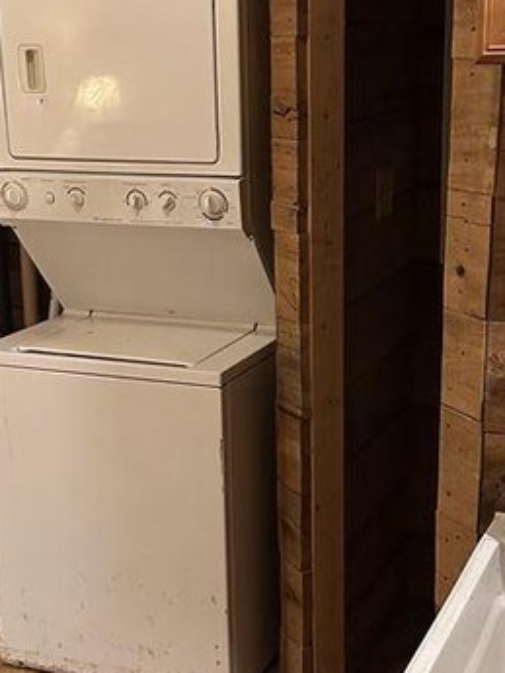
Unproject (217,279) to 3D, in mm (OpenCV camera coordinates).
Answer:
(-83, -131, 2694)

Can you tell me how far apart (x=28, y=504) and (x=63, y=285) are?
0.57m

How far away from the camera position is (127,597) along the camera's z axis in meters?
2.65

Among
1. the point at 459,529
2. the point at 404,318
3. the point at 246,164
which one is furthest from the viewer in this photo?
the point at 404,318

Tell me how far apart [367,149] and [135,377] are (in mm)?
732

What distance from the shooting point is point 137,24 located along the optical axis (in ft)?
8.06

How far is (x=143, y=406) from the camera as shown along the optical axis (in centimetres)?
251

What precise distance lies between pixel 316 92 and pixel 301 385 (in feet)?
1.98

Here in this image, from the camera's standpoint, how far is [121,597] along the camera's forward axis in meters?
2.66

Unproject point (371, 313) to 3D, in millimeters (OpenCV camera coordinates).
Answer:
(281, -53, 2692)

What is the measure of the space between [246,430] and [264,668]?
2.11 ft

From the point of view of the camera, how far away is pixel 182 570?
257cm

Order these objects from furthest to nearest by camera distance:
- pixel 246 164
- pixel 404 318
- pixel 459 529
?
pixel 404 318 > pixel 246 164 > pixel 459 529

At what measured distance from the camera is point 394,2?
106 inches

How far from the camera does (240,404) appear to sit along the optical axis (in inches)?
99.3

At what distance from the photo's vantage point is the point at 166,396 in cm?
249

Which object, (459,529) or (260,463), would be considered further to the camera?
(260,463)

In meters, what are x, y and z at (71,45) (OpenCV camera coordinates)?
(-0.40, -0.63, 2.53)

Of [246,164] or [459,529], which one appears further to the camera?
[246,164]

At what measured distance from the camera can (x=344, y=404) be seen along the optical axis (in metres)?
2.53

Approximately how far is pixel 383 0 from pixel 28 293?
4.27ft

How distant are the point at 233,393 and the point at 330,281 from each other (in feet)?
1.07

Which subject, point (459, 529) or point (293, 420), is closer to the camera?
point (459, 529)
